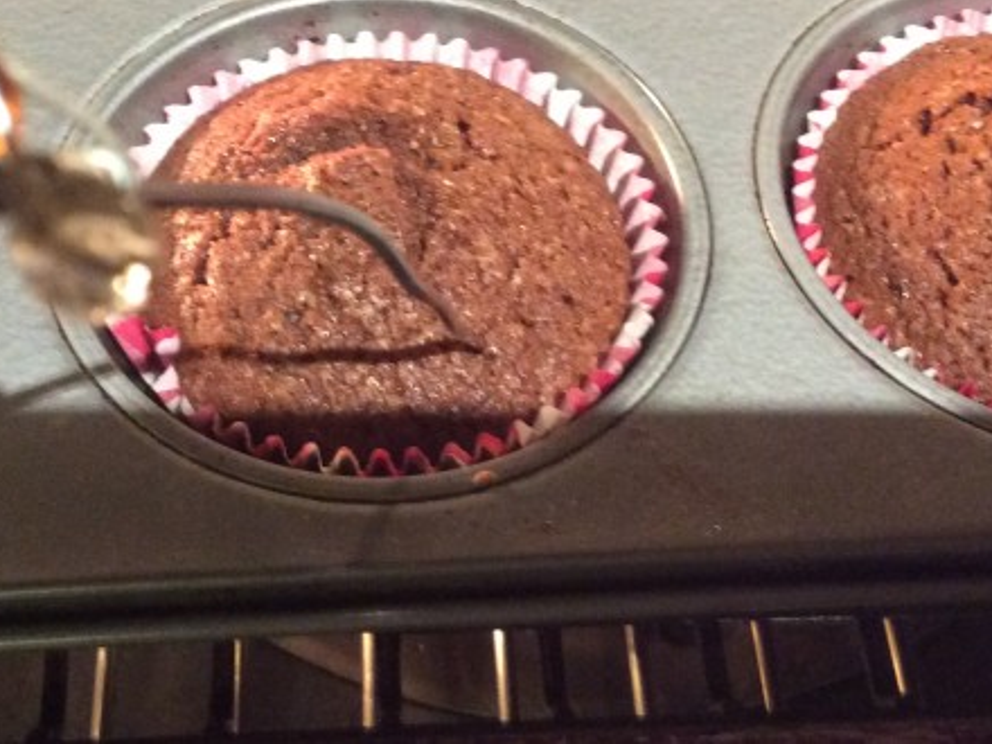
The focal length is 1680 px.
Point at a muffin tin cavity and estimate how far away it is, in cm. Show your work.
Position in the image: (443, 21)
Edge pixels: (95, 107), (709, 246)
Size in the image = √((709 − 95)² + (246 − 107)²) = 630 px
True size ≈ 7.2 cm
Depth = focal length × true size / size in the image = 1680 × 7.2 / 630 = 19.2 cm
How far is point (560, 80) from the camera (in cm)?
19.8
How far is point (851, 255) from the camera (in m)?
0.189
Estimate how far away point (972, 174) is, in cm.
19.0
